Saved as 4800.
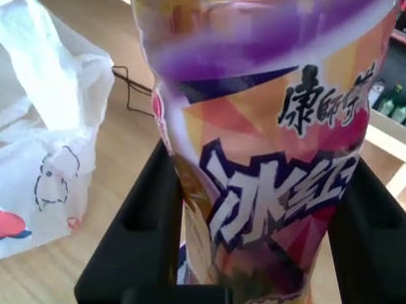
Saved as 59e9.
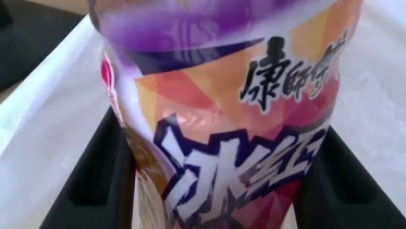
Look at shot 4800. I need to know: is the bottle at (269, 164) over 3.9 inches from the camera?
Nope

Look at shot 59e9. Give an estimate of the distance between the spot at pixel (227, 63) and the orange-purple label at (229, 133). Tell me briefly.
approx 0.6 inches

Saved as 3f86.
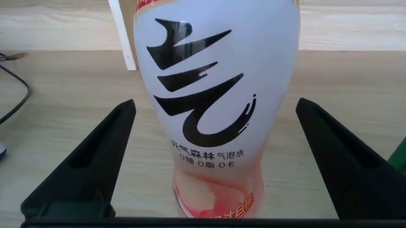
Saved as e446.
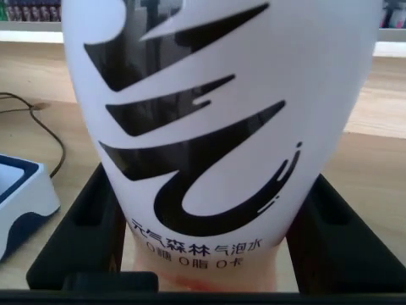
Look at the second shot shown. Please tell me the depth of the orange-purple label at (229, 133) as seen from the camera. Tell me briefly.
About 2.8 inches.

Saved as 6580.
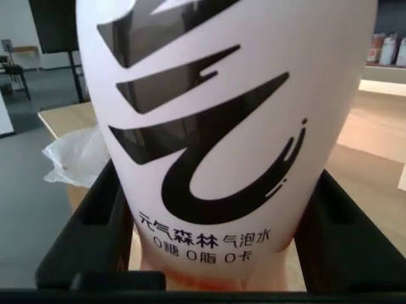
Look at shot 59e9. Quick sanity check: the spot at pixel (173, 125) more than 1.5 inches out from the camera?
Yep

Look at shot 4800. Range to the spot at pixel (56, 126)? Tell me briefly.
Depth: 12.0 inches.

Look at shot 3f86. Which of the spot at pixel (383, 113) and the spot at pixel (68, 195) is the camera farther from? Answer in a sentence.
That's the spot at pixel (383, 113).

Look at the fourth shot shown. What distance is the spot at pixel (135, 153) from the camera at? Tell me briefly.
Maybe 2.5 inches.

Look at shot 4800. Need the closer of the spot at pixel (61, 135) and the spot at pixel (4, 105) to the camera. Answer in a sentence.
The spot at pixel (61, 135) is nearer.

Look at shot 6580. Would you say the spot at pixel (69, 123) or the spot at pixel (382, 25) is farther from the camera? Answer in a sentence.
It's the spot at pixel (382, 25).

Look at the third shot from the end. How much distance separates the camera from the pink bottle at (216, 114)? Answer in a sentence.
It's roughly 2.9 inches from the lens.

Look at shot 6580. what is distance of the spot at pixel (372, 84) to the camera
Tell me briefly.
About 17.4 inches.

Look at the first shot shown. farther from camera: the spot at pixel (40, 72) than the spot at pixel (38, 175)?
Yep

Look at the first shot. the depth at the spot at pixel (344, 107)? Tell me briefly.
2.6 inches or so.

